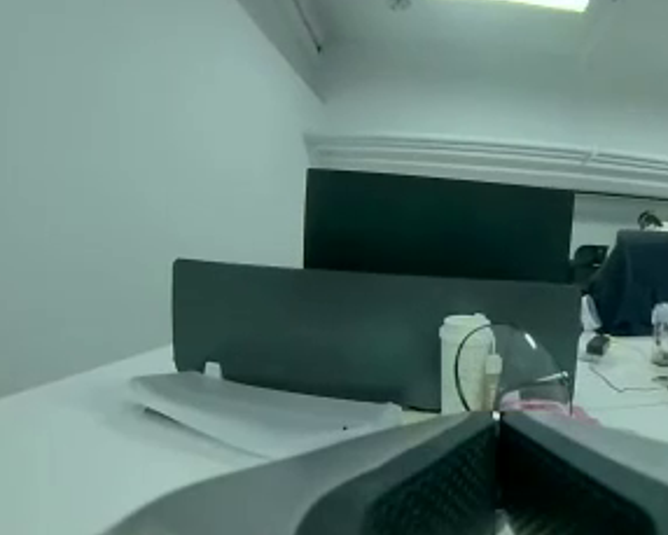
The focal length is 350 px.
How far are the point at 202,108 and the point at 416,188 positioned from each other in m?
1.71

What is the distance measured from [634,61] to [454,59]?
1.87m

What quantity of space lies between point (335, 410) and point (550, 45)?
360.9 cm

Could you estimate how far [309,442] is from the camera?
472 millimetres

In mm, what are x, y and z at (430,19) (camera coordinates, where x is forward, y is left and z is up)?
(2772, -730, 2319)

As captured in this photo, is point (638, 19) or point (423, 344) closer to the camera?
point (423, 344)

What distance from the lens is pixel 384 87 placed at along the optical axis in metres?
3.21

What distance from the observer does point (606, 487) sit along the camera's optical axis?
5.2 cm

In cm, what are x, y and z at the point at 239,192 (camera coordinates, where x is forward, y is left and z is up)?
(237.4, 62.0, 46.6)

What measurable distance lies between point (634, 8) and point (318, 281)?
331.3 cm

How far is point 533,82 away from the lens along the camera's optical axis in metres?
2.68

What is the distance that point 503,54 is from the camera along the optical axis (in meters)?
2.78

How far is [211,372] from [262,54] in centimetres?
247.7

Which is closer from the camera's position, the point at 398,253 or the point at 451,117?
the point at 398,253

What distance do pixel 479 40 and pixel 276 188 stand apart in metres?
2.37

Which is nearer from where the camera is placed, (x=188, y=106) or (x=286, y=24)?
(x=188, y=106)

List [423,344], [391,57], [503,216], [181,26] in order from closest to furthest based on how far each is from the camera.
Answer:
[423,344] < [503,216] < [181,26] < [391,57]

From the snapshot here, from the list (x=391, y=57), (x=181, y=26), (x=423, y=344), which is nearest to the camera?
(x=423, y=344)

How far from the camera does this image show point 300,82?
10.145 ft

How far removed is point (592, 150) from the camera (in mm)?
2319

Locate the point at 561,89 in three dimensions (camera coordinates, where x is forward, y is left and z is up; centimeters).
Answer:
(257.5, -203.2, 171.8)

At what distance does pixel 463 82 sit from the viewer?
2926mm

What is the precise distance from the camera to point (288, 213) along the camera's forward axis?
300.4 centimetres
